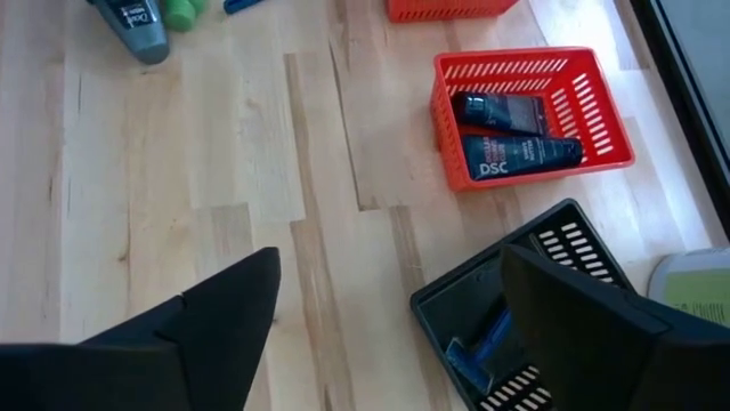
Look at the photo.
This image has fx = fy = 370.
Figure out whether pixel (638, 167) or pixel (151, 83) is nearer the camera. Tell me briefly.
pixel (151, 83)
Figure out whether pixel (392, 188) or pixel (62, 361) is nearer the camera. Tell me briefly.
pixel (62, 361)
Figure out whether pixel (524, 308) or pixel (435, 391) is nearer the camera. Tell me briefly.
pixel (524, 308)
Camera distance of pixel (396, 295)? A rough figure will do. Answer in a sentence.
That's 0.30 meters.
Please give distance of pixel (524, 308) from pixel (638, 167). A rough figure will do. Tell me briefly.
Straight line: 0.37 meters.
